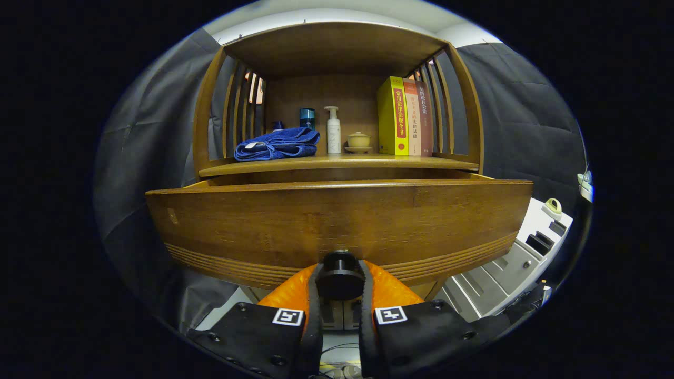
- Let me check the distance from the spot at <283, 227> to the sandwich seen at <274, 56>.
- This photo doesn't show any sandwich.
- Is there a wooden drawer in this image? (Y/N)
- Y.
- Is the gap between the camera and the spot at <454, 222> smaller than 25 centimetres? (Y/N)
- Y.
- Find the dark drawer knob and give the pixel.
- <340, 275>
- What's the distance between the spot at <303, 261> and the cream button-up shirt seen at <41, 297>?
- There isn't a cream button-up shirt in this view.
